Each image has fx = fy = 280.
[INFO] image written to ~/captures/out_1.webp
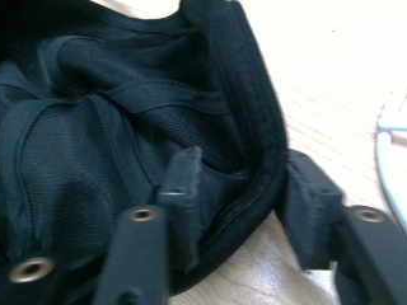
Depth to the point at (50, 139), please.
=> 10.3 centimeters
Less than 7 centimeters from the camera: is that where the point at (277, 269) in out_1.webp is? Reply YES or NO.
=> NO
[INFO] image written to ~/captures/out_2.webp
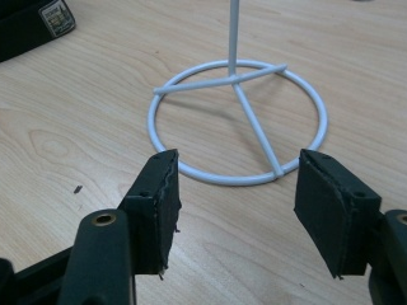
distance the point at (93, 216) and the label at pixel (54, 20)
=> 31.0 centimeters
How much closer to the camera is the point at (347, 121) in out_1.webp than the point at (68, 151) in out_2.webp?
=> 7.3 centimeters
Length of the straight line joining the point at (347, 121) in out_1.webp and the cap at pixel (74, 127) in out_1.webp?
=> 12.2 centimeters
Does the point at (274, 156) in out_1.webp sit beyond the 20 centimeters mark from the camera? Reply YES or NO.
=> NO
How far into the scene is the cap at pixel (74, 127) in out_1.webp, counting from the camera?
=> 10.8 centimeters
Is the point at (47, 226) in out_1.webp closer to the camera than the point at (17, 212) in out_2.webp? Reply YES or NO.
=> YES
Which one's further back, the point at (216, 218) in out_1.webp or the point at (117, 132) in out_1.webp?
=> the point at (117, 132) in out_1.webp
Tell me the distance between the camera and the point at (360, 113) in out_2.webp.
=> 20.6 centimeters
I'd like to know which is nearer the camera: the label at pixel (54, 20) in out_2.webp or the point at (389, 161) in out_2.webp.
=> the point at (389, 161) in out_2.webp
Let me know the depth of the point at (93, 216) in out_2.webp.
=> 6.9 centimeters
